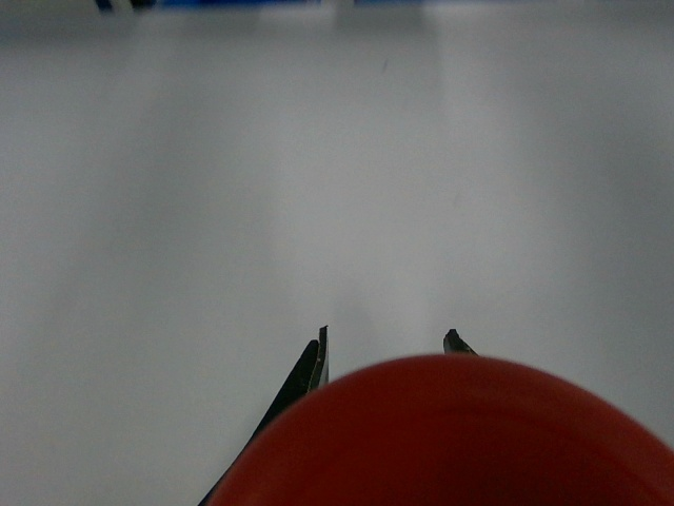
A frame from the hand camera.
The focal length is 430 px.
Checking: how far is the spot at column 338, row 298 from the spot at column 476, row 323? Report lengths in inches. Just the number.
1.9
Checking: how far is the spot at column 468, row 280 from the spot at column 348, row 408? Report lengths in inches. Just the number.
4.1
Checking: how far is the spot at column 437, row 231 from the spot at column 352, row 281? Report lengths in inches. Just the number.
1.6
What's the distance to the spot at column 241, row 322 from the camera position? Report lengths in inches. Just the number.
5.9
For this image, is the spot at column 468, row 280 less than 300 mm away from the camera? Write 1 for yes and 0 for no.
1
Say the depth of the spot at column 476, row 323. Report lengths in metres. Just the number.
0.148
